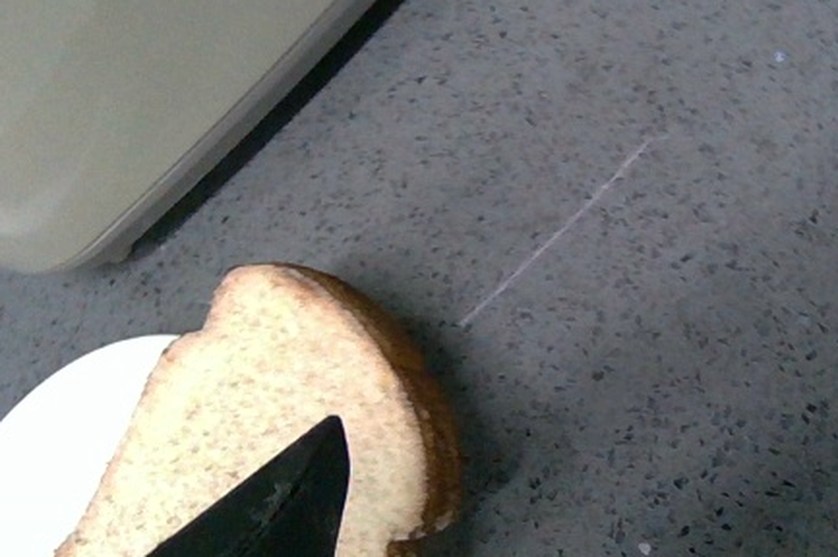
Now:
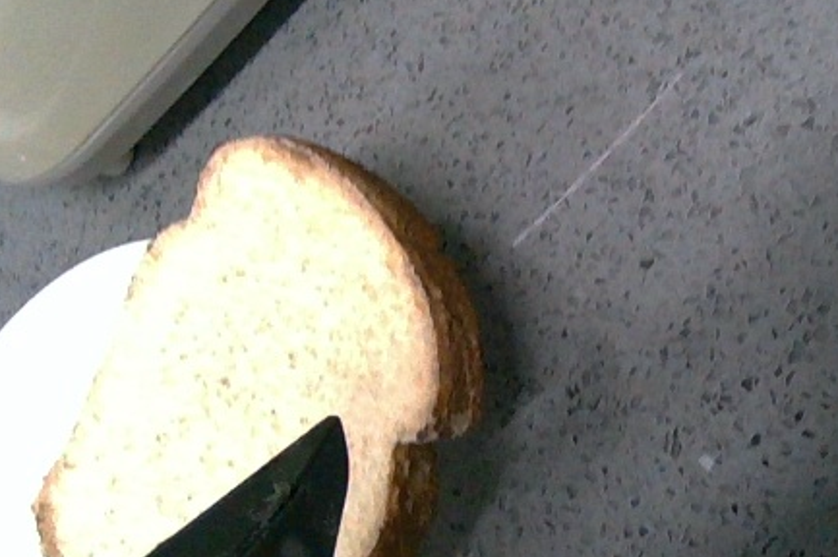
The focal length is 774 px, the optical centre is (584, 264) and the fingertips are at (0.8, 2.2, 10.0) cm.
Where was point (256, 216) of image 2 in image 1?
[264, 333]
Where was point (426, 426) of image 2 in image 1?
[416, 528]
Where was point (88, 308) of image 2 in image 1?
[96, 393]
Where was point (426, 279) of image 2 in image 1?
[416, 402]
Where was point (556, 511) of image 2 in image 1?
out of view
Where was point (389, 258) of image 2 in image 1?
[384, 381]
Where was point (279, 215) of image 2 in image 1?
[285, 334]
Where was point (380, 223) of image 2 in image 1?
[376, 351]
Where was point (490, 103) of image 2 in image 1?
[466, 223]
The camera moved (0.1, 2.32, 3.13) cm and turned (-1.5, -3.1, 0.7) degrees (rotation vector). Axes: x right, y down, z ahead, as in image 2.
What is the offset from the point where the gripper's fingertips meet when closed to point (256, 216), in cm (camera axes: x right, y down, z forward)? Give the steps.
Match in image 1: (264, 333)
Lens distortion: small
Without the rotation = (264, 333) rotated by (1.5, 3.1, -0.7) degrees = (313, 315)
Shift in y = 315 − 216 = 99 px
Pixels from centre = 315 − 264 = 51 px
Depth = (focal length × move down − pixels from centre × move ahead) / shift = (774 × 2.32 − 51 × 3.13) / 99 = (1795.68 − 159.63) / 99 = 1636.05 / 99 = 16.5 cm
Right of the camera = (x − centre x) × depth / focal length = (256 − 584) × 16.5 / 774 = -7.0 cm
Down from the camera = (y − centre y) × depth / focal length = (216 − 264) × 16.5 / 774 = -1.0 cm
From the fingertips = (right, down, depth) − fingertips = (-7.0, -1.0, 16.5) − (0.8, 2.2, 10.0) = (-7.8, -3.2, 6.5) cm
Between the fingers? no
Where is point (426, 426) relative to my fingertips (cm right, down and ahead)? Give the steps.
Match in image 1: (416, 528)
Lens distortion: small
Without the rotation = (416, 528) rotated by (1.5, 3.1, -0.7) degrees = (464, 505)
Shift in y = 505 − 426 = 79 px
Pixels from centre = 505 − 264 = 241 px
Depth = (focal length × move down − pixels from centre × move ahead) / shift = (774 × 2.32 − 241 × 3.13) / 79 = (1795.68 − 754.33) / 79 = 1041.35 / 79 = 13.2 cm
Right of the camera = (x − centre x) × depth / focal length = (426 − 584) × 13.2 / 774 = -2.7 cm
Down from the camera = (y − centre y) × depth / focal length = (426 − 264) × 13.2 / 774 = 2.8 cm
From the fingertips = (right, down, depth) − fingertips = (-2.7, 2.8, 13.2) − (0.8, 2.2, 10.0) = (-3.5, 0.6, 3.2) cm
Between the fingers? no
